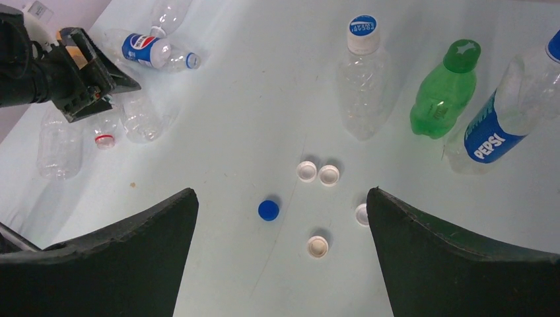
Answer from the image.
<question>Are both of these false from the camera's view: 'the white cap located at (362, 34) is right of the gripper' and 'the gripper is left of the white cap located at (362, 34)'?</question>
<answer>No.</answer>
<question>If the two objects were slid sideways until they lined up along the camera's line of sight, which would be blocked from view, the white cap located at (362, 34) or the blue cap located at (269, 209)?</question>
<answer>The blue cap.</answer>
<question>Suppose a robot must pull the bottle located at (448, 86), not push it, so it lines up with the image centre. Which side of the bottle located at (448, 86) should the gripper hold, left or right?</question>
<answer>Left.</answer>
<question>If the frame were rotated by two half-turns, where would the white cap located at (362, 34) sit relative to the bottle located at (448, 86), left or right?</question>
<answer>Left.</answer>
